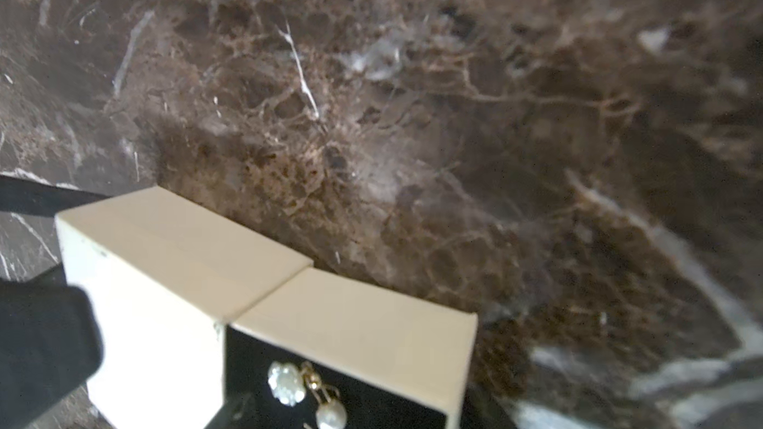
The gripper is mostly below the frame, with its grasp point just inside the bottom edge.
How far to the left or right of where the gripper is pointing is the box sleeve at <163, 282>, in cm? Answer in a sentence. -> The side offset from the fingertips to the box sleeve at <163, 282> works out to 5.3 cm left.
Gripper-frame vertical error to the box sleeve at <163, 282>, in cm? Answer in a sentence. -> The up/down move of the end effector in its own frame that lines it up with the box sleeve at <163, 282> is 2.5 cm up.
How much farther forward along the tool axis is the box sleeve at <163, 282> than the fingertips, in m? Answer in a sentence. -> The approach depth from the fingertips to the box sleeve at <163, 282> is about 0.016 m.
